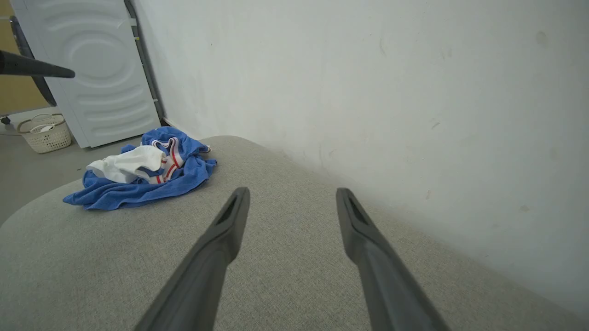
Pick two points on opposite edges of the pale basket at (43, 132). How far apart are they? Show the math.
Actual size ~ 23.0 cm
Edge pixels: (38, 115), (50, 151)
Size in the image = sqrt((50 - 38)**2 + (151 - 115)**2) = 38 px
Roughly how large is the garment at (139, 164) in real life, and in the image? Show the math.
Actual size ~ 11.5 cm
Edge pixels: (101, 177), (166, 156)
Size in the image = sqrt((166 - 101)**2 + (177 - 156)**2) = 68 px
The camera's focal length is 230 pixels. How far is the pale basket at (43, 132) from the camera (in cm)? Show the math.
Distance = focal length * actual size / size in the image = 230 * 23.0 / 38 = 139.2 cm
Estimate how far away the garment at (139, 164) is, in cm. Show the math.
Distance = focal length * actual size / size in the image = 230 * 11.5 / 68 = 38.9 cm
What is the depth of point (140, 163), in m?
0.376
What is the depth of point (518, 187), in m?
0.298
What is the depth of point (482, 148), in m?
0.316
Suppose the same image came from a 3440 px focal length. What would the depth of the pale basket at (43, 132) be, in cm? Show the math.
Distance = focal length * actual size / size in the image = 3440 * 23.0 / 38 = 2082.1 cm
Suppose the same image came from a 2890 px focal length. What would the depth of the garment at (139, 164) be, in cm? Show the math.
Distance = focal length * actual size / size in the image = 2890 * 11.5 / 68 = 488.8 cm
